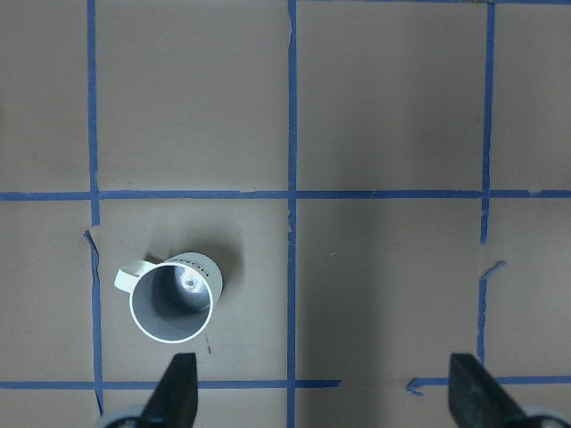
Can you tell if the surface at (494, 224) is more than 280mm away from the camera? True or false?
True
Using depth, how far is the surface at (528, 228) from the surface at (494, 224)?
44mm
Estimate the camera's range to the surface at (556, 332).
527mm
The surface at (482, 174) is how far from the camera?
512mm
